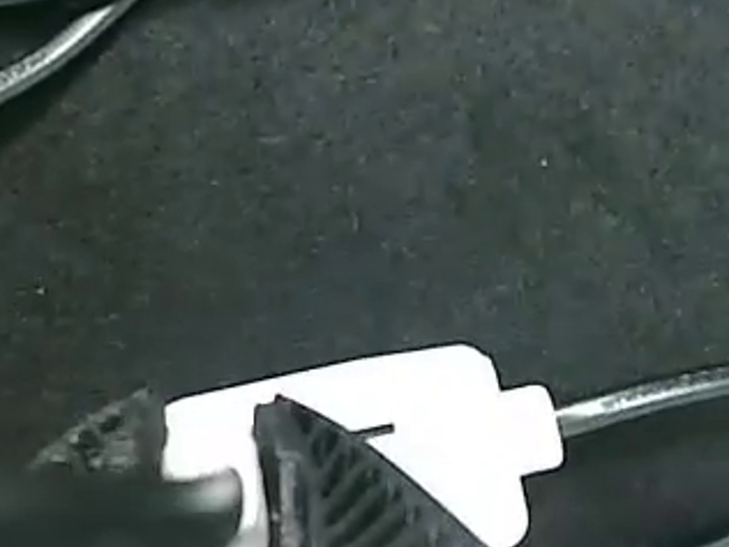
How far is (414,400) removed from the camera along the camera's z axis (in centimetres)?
13.8

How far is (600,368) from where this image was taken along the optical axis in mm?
161

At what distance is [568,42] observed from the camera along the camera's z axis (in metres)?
0.161

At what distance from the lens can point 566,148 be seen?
0.160 metres

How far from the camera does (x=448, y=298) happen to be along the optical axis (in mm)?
159

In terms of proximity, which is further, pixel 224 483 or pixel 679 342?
pixel 679 342

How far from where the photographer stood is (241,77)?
0.156 meters

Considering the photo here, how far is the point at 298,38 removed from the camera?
157mm

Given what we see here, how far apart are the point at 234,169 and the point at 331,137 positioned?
0.015 meters

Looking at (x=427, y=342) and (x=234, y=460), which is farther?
(x=427, y=342)

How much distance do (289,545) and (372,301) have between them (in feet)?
0.168

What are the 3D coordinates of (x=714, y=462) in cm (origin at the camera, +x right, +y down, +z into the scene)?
(5.2, 2.8, 16.2)

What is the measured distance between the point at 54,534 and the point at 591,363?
3.51 inches

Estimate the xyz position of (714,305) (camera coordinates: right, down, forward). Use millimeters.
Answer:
(52, 5, 162)

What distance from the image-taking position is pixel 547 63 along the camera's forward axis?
0.526 feet

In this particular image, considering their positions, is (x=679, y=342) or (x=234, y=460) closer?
(x=234, y=460)

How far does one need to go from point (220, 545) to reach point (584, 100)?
3.39 inches

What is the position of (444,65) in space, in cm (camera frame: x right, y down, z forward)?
(1.2, -3.1, 15.9)

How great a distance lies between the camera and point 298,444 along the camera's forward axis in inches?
4.72

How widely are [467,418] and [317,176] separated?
44 millimetres
